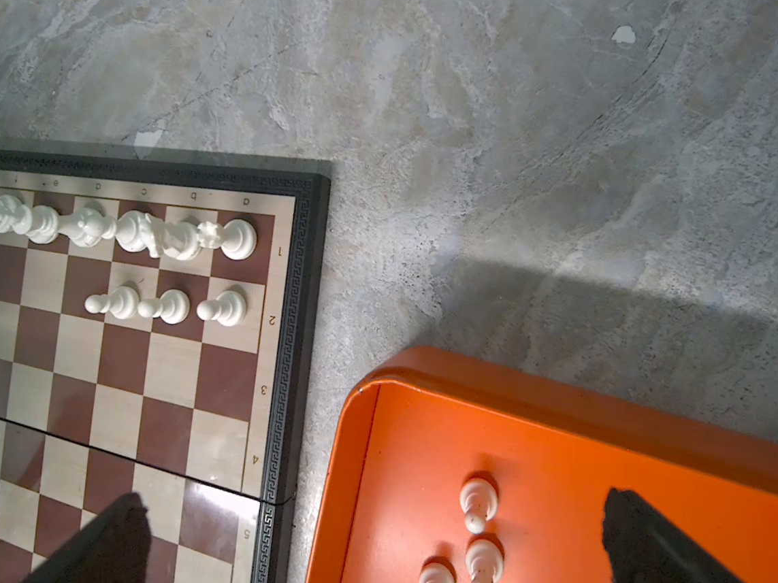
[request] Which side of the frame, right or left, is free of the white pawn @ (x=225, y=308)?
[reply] right
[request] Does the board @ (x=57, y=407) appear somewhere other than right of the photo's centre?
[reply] yes
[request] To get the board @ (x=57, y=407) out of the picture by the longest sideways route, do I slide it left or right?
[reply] right
